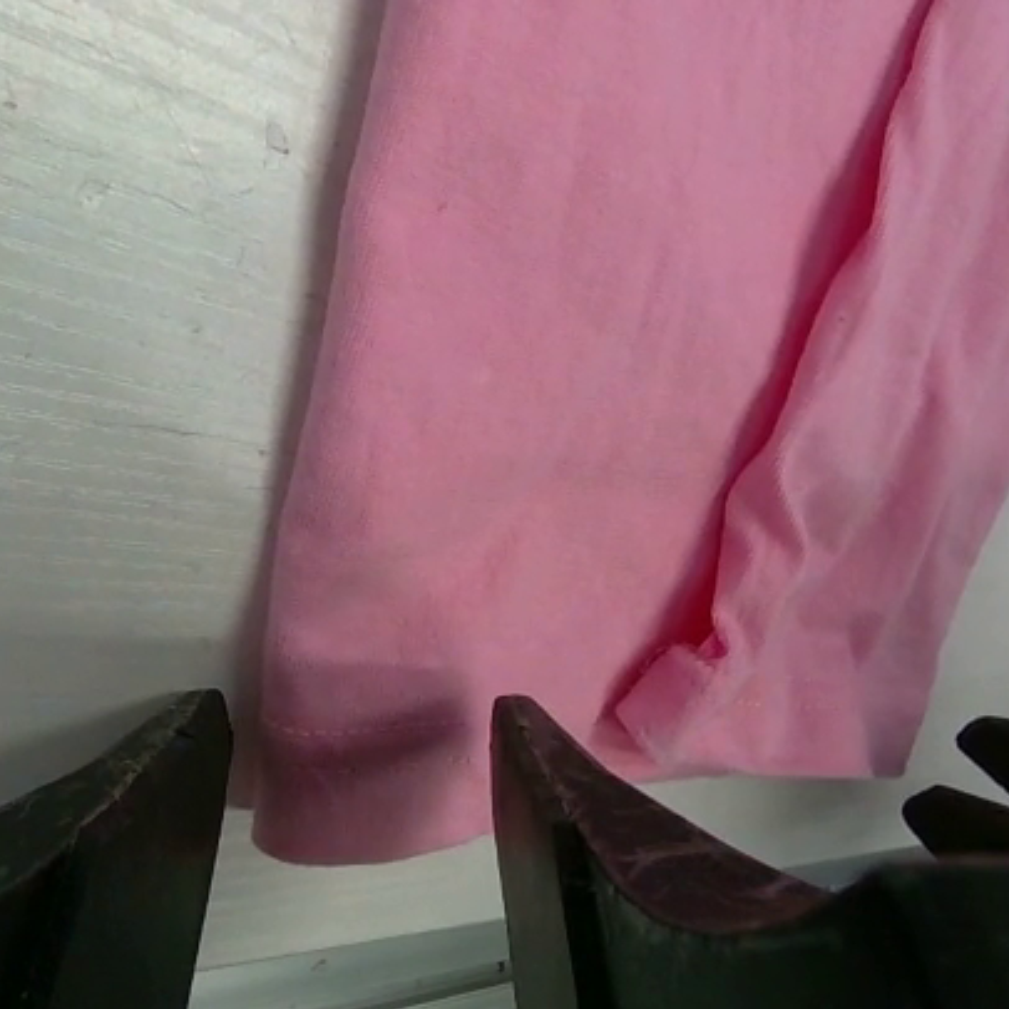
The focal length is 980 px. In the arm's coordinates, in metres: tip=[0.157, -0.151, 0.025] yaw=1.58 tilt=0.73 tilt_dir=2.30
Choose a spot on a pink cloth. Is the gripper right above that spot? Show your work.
Pink cloth: at (714, 299)
Spot straight below the gripper: (331, 696)
Gap right in the image ≈ 0.077 m
Gap up in the image ≈ 0.056 m
Image right, in the arm's axes = (cos(yaw), sin(yaw)) = (cos(1.58), sin(1.58)) = (-0.009, 1.000)
Image up, in the arm's axes = (-sin(yaw), cos(yaw)) = (-1.000, -0.009)
Move = gap right × image right + gap up × image up = 0.077 × (-0.009, 1.000) + 0.056 × (-1.000, -0.009) = (-0.057, 0.076) m
New position = tip + move = (0.157, -0.151) + (-0.057, 0.076) = (0.100, -0.075) m
Distance to move = √((-0.057)² + 0.076²) = 0.095 m
Lined up (within 0.02 m)? 0.095 ≥ 0.02, so no
